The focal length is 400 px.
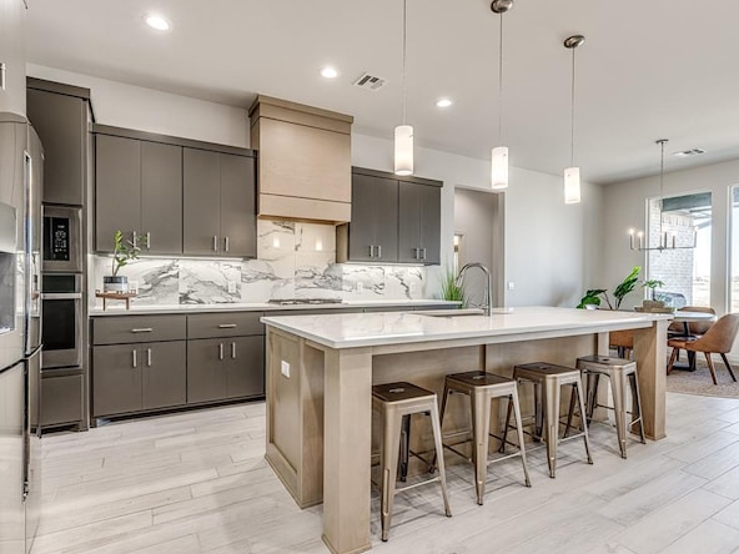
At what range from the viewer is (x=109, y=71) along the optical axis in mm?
3492

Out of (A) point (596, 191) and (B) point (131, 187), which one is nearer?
(B) point (131, 187)

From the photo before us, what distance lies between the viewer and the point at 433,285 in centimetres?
567

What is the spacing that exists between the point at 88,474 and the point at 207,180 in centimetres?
259

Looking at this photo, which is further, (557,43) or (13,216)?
(557,43)

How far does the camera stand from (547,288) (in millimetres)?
6895

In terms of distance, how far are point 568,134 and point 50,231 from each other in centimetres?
553

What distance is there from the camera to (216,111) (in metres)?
4.16

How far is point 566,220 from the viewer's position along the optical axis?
715 centimetres

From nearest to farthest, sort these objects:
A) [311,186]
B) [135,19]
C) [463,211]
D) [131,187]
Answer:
[135,19], [131,187], [311,186], [463,211]

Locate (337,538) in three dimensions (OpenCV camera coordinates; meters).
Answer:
(-0.14, 1.13, 1.68)

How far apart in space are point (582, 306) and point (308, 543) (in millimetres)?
6395

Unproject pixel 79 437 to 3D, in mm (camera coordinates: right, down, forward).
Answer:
(-2191, 1212, 2917)

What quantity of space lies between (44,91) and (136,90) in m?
0.96

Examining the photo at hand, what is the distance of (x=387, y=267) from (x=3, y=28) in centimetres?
422

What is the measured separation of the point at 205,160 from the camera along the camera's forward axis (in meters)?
3.80

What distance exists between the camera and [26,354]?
160 cm

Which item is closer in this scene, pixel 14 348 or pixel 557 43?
pixel 14 348

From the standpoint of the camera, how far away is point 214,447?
2.78 metres

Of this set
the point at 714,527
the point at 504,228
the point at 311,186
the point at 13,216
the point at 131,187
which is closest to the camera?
the point at 13,216

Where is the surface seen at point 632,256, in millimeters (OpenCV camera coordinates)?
(4766, -365, 7363)

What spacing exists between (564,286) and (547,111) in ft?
12.2

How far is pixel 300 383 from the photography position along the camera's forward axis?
2.07 m
